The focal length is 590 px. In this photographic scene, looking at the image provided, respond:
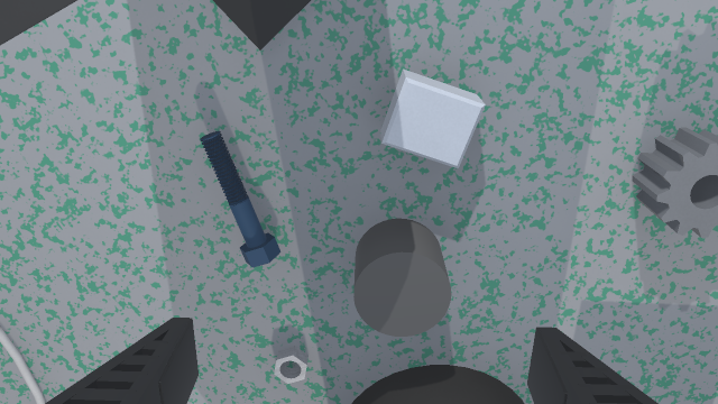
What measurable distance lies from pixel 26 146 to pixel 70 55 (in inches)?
1.56

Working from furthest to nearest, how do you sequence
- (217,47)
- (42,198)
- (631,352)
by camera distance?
1. (631,352)
2. (42,198)
3. (217,47)

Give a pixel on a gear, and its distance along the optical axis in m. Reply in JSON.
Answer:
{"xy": [677, 180], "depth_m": 0.196}

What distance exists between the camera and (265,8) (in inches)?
7.62

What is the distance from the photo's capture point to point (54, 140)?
21.4cm

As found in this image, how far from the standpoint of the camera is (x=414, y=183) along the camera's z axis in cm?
21.9

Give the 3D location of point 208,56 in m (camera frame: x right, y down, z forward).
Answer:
(-0.052, -0.050, 0.202)

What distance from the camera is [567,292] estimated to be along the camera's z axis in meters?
0.235

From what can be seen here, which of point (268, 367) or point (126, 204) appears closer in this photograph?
point (126, 204)

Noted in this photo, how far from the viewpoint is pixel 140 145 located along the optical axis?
21.5cm

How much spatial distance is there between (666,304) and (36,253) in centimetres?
25.3

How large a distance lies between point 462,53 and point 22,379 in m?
0.229

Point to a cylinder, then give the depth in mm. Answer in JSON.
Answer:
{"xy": [401, 278], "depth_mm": 202}

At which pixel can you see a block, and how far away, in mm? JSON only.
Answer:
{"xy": [431, 119], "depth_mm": 191}

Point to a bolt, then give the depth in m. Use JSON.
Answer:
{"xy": [240, 203], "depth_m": 0.212}

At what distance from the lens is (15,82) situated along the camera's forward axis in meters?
0.207

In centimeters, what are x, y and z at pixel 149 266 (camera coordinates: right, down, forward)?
(-8.3, 2.6, 23.4)

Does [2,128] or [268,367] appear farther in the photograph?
[268,367]

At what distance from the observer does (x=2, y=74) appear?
20.6 centimetres

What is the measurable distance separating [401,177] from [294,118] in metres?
0.045

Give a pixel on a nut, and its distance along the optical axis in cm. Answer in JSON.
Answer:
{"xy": [288, 372], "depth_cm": 24.8}

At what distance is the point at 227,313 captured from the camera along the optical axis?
24.1 centimetres
